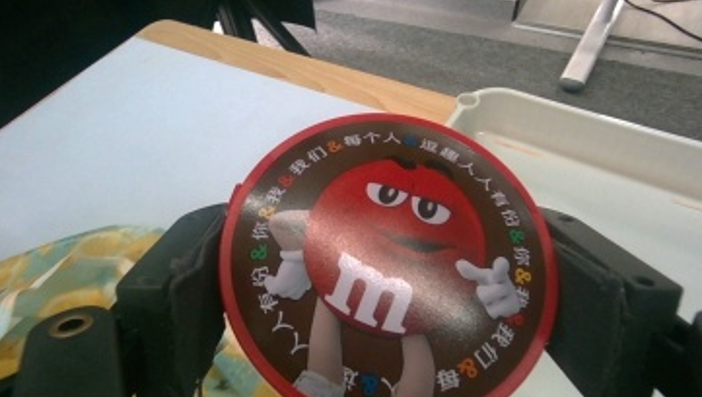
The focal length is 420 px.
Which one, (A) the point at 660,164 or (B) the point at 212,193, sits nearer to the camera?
(A) the point at 660,164

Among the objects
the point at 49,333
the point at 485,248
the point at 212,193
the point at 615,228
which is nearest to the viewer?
the point at 49,333

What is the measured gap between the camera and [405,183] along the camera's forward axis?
8.6cm

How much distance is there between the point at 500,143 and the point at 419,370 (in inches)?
10.70

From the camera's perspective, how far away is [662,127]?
45.31 inches

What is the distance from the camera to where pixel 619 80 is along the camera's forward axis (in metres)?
1.275

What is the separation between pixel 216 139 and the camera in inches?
14.05

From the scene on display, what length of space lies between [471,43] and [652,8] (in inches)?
23.74

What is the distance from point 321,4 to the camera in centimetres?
175.5

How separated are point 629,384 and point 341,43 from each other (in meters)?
1.616

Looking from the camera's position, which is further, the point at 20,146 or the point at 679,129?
the point at 679,129

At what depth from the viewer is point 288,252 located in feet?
0.260

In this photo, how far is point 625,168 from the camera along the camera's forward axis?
0.285 metres

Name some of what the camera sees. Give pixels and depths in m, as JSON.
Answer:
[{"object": "tray", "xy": [607, 141], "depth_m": 0.279}, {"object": "bag", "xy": [22, 287], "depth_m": 0.195}, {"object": "tin", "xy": [391, 275], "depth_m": 0.078}]

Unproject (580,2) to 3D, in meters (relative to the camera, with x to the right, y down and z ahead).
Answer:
(0.809, -0.690, 1.523)

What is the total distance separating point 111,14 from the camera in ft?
3.828

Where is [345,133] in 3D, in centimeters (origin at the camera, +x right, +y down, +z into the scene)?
(-0.1, -1.4, 9.1)

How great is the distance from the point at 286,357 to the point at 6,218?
36.6cm
